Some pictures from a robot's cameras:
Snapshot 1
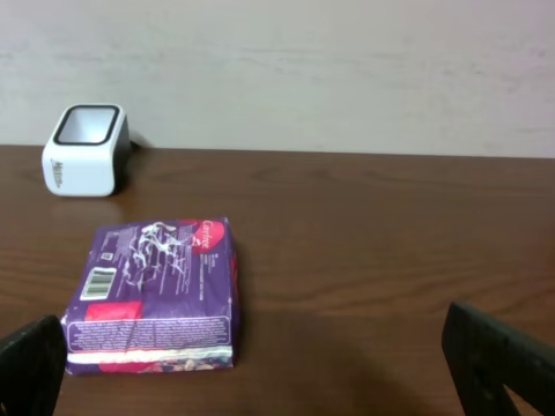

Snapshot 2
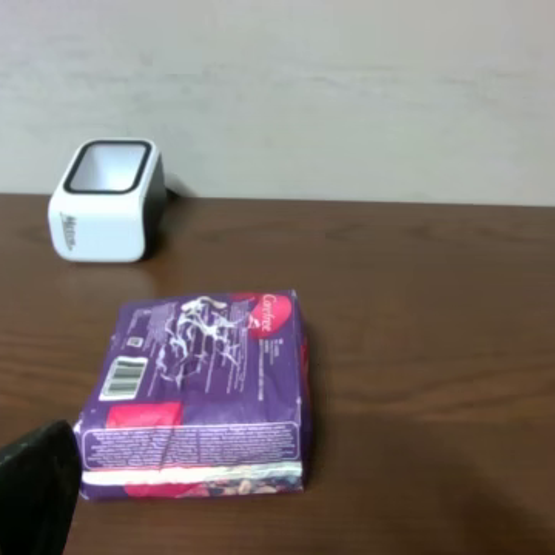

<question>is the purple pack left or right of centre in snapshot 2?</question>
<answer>left</answer>
